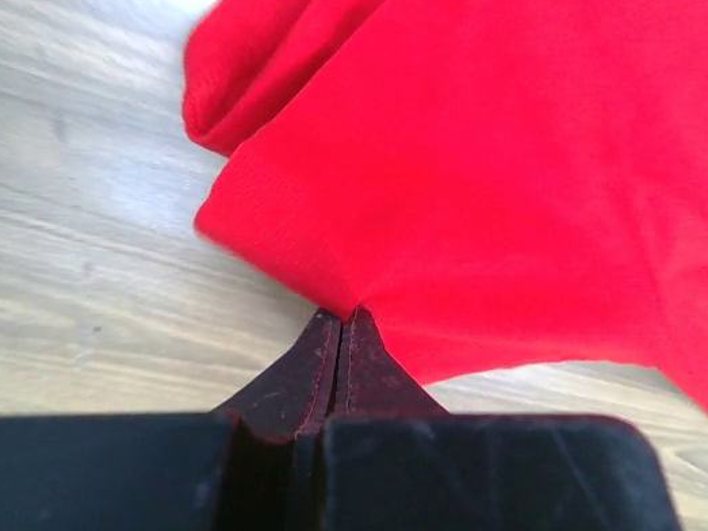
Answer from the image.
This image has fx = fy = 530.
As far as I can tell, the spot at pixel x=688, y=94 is 218 mm from the camera.
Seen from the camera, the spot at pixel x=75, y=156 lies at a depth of 201 mm.
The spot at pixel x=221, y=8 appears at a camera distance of 186 mm.
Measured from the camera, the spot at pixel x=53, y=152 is 200 mm away.
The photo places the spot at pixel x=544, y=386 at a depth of 273 mm.
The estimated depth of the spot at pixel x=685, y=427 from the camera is 297 mm.
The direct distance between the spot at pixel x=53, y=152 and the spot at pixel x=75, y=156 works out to 8 mm.
